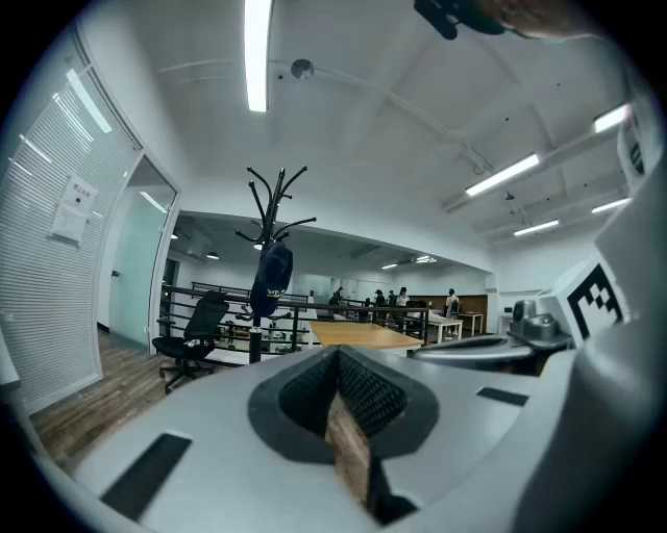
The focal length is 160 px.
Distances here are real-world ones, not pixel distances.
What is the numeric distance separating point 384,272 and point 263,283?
5.370 m

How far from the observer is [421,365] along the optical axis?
0.225ft

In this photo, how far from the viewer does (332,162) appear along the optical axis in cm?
251.8

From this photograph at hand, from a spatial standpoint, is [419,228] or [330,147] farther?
[419,228]

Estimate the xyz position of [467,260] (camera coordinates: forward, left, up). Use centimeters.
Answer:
(343.3, -351.9, 14.7)

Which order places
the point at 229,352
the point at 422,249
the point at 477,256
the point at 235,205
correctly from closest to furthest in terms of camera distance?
the point at 229,352, the point at 235,205, the point at 422,249, the point at 477,256

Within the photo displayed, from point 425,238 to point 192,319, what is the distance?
13.688 ft

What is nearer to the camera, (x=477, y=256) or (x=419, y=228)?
(x=419, y=228)

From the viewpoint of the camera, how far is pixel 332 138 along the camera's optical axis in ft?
6.781

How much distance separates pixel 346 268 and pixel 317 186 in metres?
3.134

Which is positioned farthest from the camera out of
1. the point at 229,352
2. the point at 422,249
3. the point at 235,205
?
the point at 422,249

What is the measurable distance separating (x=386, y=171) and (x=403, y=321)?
126.60 inches

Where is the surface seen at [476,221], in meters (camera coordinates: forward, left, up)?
(3.319, -3.865, 1.229)

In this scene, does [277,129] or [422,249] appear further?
[422,249]

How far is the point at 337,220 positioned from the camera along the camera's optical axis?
8.101 ft

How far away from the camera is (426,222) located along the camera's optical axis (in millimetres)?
3069

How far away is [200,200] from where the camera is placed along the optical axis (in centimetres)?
188.5

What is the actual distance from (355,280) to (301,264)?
1.867 meters

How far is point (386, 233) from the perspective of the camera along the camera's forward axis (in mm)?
2740

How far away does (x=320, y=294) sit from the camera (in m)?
5.156

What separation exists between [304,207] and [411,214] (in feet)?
6.993

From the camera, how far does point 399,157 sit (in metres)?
2.291

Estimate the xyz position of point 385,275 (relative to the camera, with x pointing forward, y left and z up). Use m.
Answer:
(5.492, -1.826, -0.326)
